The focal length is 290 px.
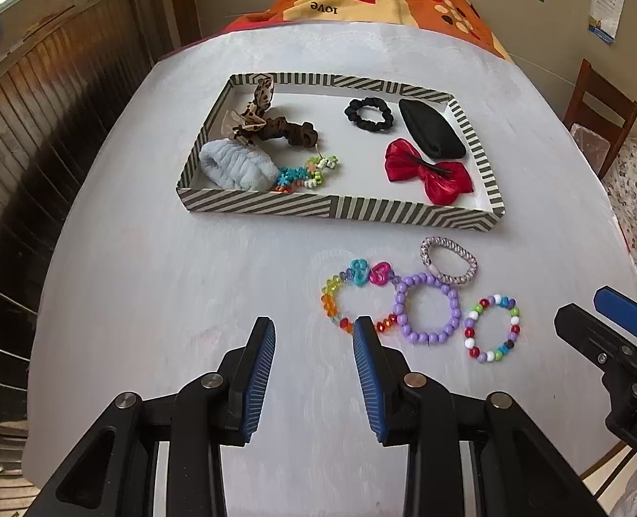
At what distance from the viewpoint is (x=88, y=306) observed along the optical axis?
8.70 inches

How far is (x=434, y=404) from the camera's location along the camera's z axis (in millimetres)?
68

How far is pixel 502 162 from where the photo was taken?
34.2 centimetres

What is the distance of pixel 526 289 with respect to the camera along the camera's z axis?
0.255 metres

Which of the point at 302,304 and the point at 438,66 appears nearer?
the point at 302,304

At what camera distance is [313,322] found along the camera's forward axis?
0.233 metres

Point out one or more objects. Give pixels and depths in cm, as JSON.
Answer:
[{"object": "striped tray", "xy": [339, 212], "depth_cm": 26.6}]

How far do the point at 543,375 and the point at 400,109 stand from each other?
1.198ft

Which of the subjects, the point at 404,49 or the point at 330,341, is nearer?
the point at 330,341

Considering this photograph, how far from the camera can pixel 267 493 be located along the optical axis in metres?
0.167

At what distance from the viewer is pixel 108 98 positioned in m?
0.407

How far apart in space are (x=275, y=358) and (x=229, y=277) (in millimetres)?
81

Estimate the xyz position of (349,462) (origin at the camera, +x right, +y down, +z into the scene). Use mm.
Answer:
(24, 156, 183)

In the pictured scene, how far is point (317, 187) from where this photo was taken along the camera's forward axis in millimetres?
294

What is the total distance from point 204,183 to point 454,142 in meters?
0.292

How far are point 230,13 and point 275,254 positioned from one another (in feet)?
2.629

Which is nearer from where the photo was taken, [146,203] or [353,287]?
[353,287]

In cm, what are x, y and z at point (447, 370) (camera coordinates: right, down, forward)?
(10.9, 9.6, 21.8)
